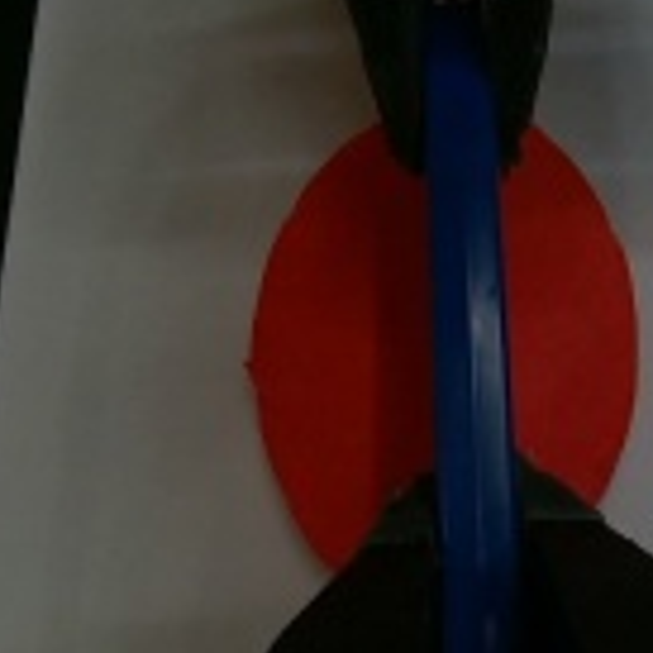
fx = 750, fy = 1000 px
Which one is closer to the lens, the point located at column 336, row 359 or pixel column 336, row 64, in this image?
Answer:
Should be the point located at column 336, row 359.
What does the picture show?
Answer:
A dark gripper holds a long, narrow blue object above a flat red round shape on a pale surface.
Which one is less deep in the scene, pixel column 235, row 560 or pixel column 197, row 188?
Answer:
Pixel column 235, row 560 sits closer.
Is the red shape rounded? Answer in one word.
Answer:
Yes
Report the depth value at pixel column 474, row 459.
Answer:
That's 11.5 cm.
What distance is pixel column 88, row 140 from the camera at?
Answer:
Looks like 24.5 cm.
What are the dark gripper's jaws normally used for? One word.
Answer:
Gripping
